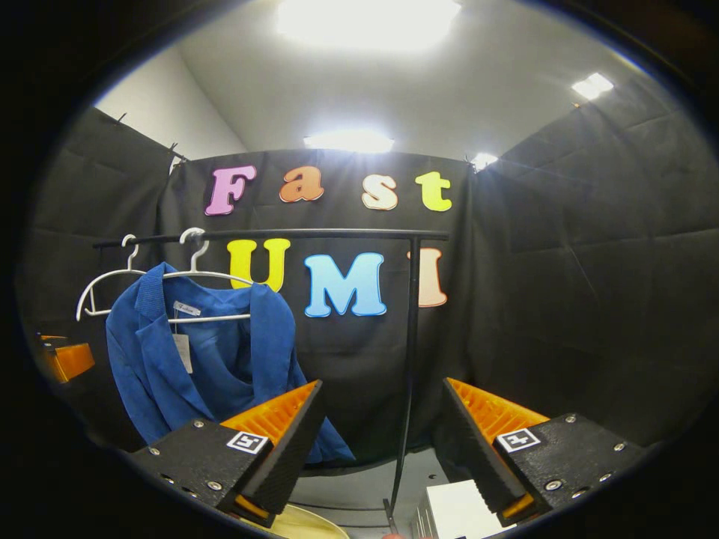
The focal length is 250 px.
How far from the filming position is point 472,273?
3.563 ft

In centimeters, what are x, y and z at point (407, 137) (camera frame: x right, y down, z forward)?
(60.1, -204.7, 276.3)

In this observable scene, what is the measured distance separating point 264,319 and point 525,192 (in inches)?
39.09

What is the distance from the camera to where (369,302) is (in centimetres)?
101.0

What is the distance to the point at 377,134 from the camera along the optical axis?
2.754m

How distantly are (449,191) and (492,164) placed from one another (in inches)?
11.99

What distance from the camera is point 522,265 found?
29.70 inches

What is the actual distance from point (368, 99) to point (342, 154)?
1.628m

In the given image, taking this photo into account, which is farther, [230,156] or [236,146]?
[236,146]

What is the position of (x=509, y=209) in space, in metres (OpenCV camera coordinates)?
(0.622, -0.295, 0.839)

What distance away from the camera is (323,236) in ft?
1.237

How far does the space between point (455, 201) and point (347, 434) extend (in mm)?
1459

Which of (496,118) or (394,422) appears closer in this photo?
(394,422)

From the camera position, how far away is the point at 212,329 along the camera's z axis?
38.7cm

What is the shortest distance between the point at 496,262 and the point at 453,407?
99.1 cm

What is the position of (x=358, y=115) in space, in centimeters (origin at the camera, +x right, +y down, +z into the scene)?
(-7.5, -210.3, 234.1)

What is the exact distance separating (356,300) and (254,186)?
868mm

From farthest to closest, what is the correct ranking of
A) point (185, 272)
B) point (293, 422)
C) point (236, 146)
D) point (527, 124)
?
1. point (236, 146)
2. point (527, 124)
3. point (185, 272)
4. point (293, 422)

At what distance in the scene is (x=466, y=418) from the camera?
0.275ft

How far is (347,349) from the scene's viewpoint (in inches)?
37.54

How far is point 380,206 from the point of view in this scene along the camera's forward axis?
1.139 metres

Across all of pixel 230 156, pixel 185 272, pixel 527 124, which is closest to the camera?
pixel 185 272

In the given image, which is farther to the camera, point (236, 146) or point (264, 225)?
point (236, 146)
